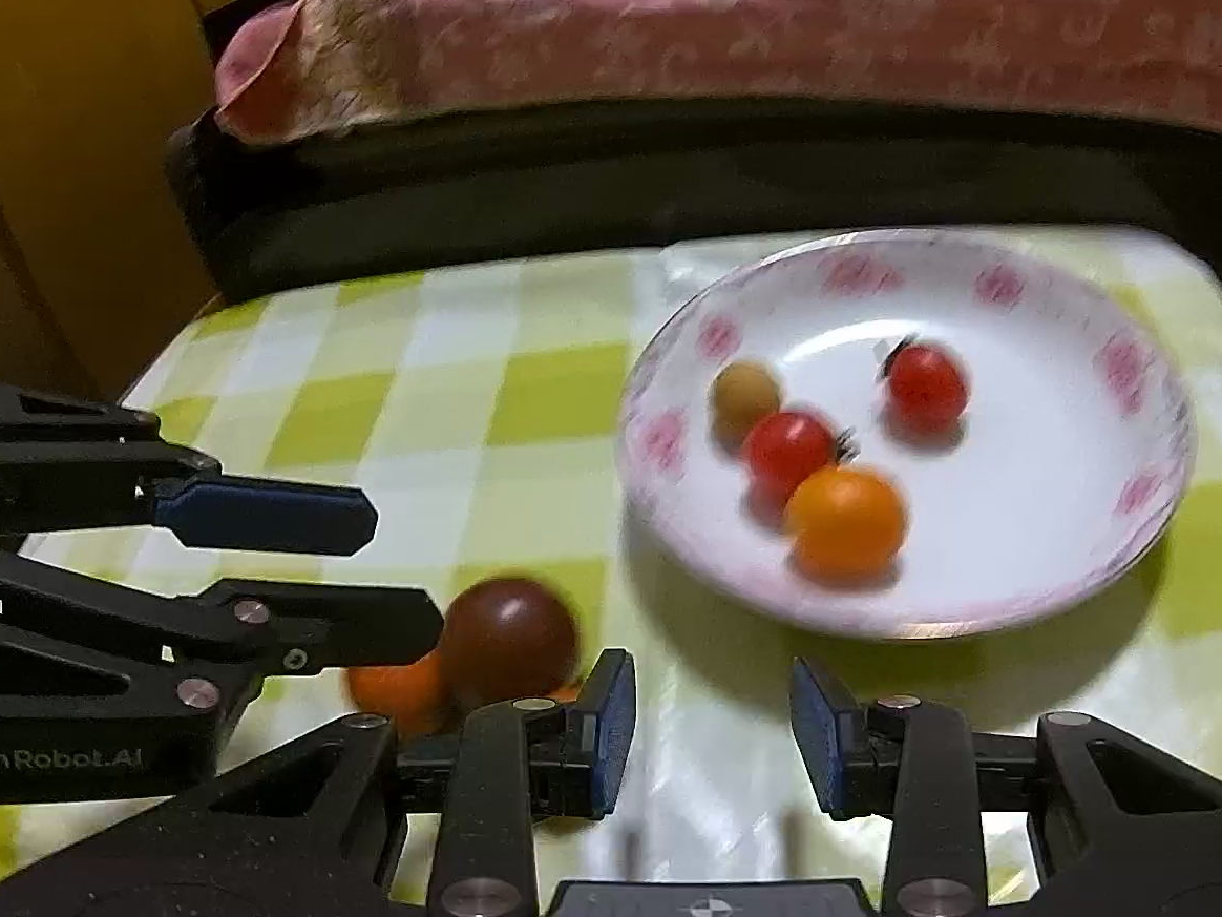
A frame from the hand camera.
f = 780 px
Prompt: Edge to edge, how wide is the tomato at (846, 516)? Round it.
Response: 3 centimetres

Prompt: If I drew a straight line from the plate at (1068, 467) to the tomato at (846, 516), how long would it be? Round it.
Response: 8 centimetres

